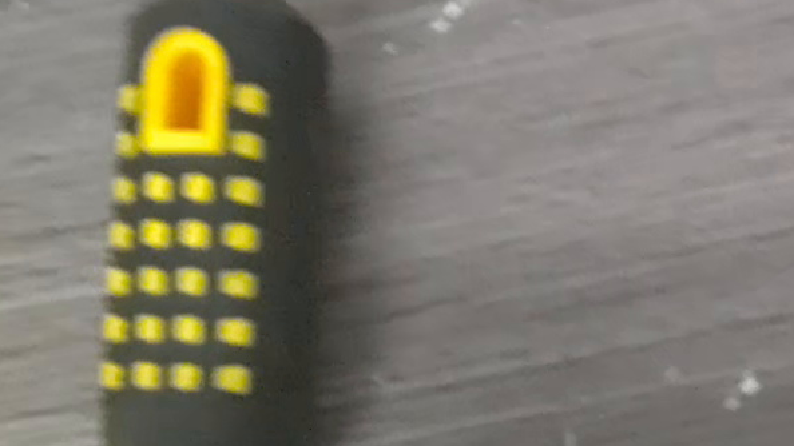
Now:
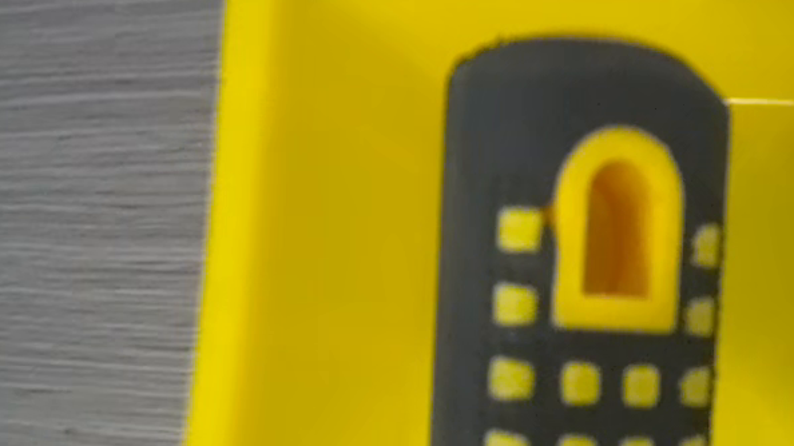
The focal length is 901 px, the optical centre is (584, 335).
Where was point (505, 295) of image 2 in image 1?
moved
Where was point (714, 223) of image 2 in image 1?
moved
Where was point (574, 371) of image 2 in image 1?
moved
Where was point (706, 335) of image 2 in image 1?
moved
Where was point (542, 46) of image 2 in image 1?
moved
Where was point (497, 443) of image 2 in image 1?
moved
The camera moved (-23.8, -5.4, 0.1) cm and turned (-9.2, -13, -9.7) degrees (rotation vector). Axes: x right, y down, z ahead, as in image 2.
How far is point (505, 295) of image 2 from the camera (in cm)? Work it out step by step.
Same point in image 1: it moved, so can't triangulate
Depth by eye: about 6.9 cm
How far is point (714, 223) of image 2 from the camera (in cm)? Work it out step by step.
Same point in image 1: it moved, so can't triangulate
Depth by eye: about 7.2 cm
